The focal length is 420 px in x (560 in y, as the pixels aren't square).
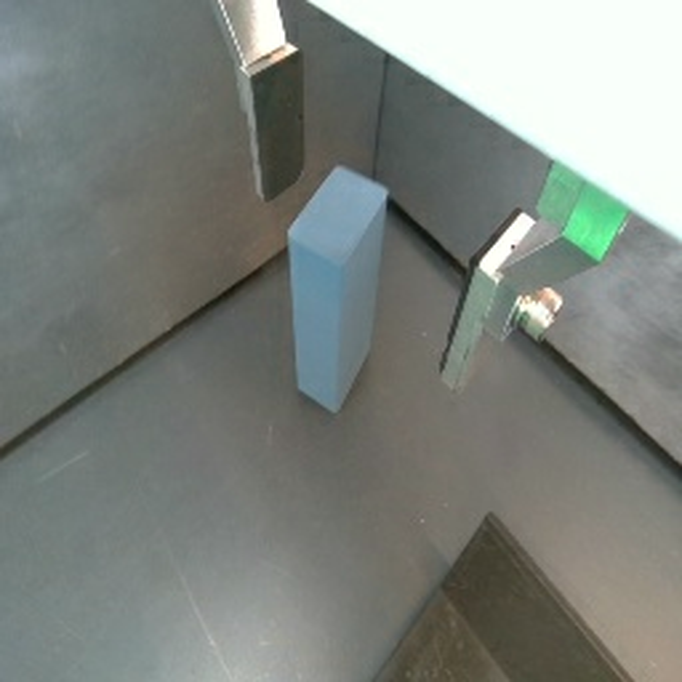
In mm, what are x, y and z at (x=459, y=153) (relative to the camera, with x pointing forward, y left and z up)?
(325, -99, 112)

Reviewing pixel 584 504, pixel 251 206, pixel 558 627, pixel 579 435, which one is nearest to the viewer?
pixel 558 627

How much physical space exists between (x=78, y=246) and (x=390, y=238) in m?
0.226

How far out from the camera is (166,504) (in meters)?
0.240

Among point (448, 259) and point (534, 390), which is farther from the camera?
point (448, 259)

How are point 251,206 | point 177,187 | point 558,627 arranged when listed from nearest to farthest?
1. point 558,627
2. point 177,187
3. point 251,206

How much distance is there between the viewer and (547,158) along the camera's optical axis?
29.1cm

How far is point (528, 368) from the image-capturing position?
0.945 ft

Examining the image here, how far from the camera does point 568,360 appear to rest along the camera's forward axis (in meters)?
0.291

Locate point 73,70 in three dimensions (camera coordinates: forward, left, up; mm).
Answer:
(253, 159, 126)

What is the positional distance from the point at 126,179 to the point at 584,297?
0.307 m

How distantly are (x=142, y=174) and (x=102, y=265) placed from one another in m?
0.052

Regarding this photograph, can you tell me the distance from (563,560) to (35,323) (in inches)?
12.77

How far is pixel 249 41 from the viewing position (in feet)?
0.382

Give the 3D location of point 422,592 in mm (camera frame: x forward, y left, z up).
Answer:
(220, -47, -99)

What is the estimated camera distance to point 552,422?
0.880ft

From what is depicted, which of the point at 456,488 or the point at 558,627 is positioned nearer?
the point at 558,627

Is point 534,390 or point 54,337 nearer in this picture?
point 54,337

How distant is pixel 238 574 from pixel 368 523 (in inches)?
2.92

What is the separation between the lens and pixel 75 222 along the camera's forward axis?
25.9 centimetres

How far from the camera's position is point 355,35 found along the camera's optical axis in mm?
348

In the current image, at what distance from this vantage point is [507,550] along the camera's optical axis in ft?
0.643

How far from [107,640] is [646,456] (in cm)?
31.8
